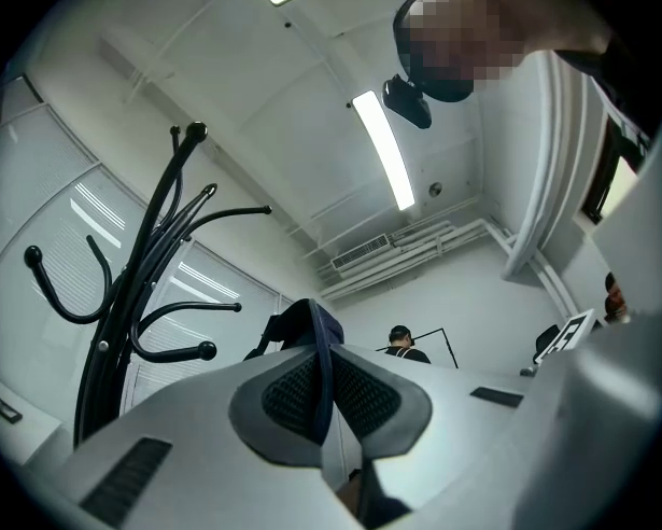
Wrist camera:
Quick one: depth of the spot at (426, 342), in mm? 1596 mm
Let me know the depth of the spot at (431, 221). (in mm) 2069 mm
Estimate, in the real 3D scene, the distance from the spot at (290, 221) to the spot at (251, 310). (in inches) 57.9 in
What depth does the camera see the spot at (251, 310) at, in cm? 138.2 cm
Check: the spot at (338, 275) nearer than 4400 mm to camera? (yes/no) yes
